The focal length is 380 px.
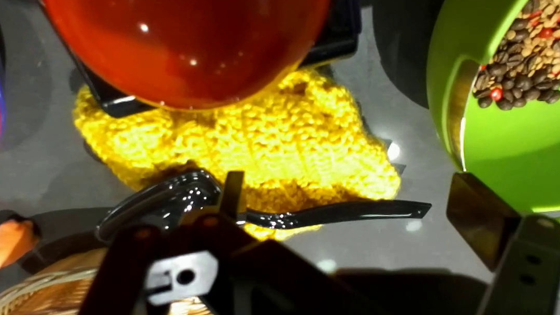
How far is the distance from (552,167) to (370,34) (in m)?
0.148

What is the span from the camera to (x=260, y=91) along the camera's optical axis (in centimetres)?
13.4

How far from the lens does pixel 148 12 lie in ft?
0.343

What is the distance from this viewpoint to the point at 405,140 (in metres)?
0.291

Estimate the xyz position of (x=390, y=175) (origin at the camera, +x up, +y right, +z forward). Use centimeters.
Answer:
(-1.2, 7.4, 25.5)

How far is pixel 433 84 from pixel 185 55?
0.431 feet

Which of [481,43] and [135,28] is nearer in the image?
[135,28]

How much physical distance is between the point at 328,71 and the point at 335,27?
0.332 ft

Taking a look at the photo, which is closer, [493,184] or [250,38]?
[250,38]

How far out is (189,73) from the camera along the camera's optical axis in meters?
0.119

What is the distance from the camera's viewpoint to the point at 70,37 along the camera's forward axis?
0.111 metres

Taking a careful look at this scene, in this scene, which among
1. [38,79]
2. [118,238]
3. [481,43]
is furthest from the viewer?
[38,79]

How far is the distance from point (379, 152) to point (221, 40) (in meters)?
0.150

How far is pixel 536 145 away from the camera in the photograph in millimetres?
258

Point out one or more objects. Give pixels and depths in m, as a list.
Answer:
- yellow knitted cloth (258,141): 0.198 m
- shiny black spoon (341,213): 0.267 m

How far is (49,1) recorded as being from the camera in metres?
0.105

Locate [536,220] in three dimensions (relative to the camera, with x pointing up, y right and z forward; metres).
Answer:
(-0.019, 0.080, 0.119)

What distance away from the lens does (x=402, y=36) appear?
233 mm
